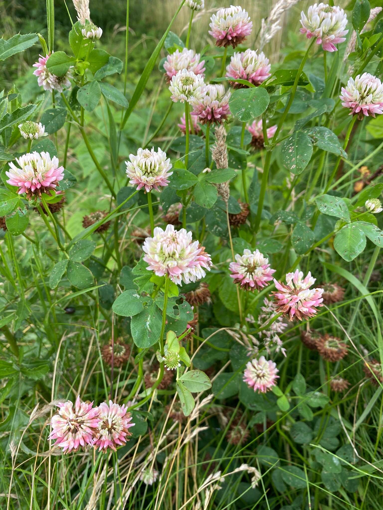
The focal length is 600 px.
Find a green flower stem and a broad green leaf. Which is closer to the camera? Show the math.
Green flower stem: at (89, 146), depth ≈ 31.9 cm
Broad green leaf: at (146, 326), depth ≈ 25.8 cm
Compare the depths: 25.8 < 31.9
Answer: broad green leaf
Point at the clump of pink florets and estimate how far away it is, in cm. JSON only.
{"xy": [175, 255], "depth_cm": 22.5}
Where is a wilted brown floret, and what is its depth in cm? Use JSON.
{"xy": [117, 352], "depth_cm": 33.3}
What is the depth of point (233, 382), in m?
0.339
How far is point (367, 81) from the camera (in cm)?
27.2
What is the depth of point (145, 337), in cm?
25.4
